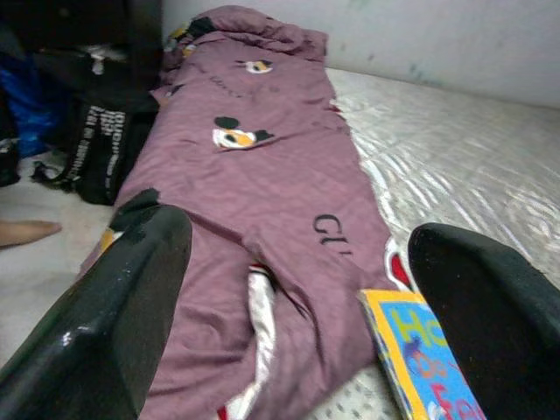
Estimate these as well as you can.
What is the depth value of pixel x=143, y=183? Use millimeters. 571
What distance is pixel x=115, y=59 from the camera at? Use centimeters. 101.3
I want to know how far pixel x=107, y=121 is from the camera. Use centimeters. 100.9
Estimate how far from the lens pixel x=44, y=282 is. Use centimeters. 84.4
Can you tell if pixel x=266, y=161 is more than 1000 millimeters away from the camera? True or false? false
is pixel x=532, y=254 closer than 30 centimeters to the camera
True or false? false
